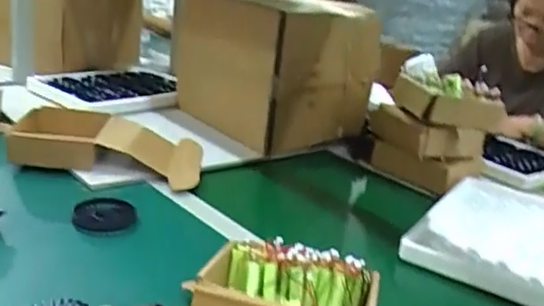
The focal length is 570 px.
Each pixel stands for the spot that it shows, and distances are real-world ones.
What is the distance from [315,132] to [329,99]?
3.29 inches

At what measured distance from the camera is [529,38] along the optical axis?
4.417ft

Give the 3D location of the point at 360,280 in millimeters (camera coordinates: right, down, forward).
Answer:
(95, 137, 622)

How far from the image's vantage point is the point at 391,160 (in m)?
1.10

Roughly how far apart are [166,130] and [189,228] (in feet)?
1.36

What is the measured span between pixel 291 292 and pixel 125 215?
0.29 meters

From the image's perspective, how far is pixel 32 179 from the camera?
2.890ft

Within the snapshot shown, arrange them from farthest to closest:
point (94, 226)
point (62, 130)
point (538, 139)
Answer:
point (538, 139), point (62, 130), point (94, 226)

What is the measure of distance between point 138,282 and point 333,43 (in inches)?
22.16

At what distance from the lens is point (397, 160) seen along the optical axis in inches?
42.87

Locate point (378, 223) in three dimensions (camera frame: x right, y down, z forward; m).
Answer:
(0.193, 0.128, 1.052)

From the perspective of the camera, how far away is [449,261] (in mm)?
761

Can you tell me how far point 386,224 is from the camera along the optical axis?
1.04 metres

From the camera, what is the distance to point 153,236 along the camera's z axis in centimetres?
79.6

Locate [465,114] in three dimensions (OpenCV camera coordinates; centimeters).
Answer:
(32.9, -6.5, 99.0)

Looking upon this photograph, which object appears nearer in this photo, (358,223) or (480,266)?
(480,266)

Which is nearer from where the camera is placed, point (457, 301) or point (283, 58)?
point (457, 301)

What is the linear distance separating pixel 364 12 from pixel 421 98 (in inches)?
8.21

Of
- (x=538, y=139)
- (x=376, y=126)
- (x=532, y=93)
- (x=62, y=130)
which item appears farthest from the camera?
(x=532, y=93)

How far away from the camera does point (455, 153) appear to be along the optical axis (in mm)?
1036

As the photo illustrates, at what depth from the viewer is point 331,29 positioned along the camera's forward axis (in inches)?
40.93

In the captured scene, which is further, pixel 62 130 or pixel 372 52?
pixel 372 52

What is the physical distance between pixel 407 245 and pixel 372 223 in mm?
287
